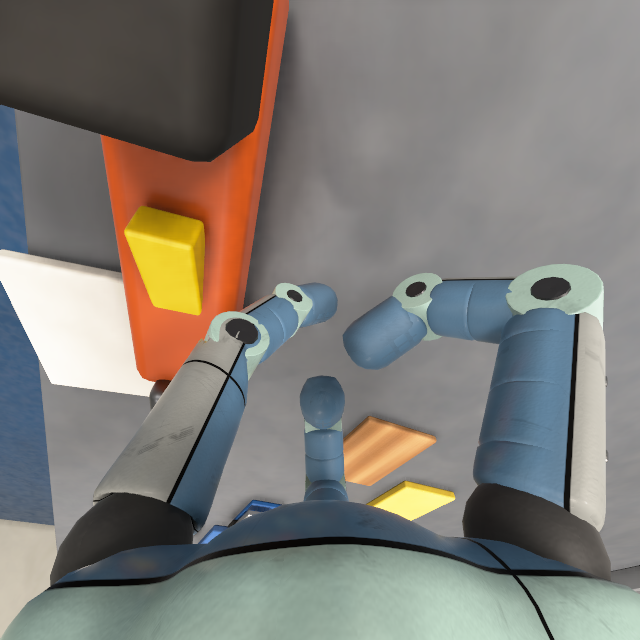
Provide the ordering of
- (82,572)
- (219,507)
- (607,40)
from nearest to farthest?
1. (82,572)
2. (607,40)
3. (219,507)

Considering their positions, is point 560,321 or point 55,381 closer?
point 560,321

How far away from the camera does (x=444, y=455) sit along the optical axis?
0.348 meters

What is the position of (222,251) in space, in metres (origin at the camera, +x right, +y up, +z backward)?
(-0.042, 0.030, -0.125)

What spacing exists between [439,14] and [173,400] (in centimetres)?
17.0

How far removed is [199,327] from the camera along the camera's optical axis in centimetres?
15.1

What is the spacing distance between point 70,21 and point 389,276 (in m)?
0.170

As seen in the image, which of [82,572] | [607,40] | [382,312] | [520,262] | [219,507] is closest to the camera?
[82,572]

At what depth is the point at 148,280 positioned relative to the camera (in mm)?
124

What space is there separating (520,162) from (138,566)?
204 millimetres

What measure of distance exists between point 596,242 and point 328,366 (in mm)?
197

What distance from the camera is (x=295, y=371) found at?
0.249 m

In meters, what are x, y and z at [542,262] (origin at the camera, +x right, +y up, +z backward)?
(0.144, 0.037, -0.187)

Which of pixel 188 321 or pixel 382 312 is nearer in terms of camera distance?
pixel 382 312

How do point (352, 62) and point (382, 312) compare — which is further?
point (352, 62)

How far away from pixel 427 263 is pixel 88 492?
0.521 m

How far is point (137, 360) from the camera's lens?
16.9 cm

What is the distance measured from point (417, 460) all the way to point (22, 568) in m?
4.254

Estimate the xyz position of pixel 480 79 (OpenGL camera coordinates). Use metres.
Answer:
(0.072, 0.107, -0.129)

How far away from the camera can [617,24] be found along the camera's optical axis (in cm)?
11.8

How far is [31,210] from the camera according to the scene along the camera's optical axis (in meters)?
0.161

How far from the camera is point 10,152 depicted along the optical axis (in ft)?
2.901

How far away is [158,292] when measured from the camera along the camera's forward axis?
13.1cm
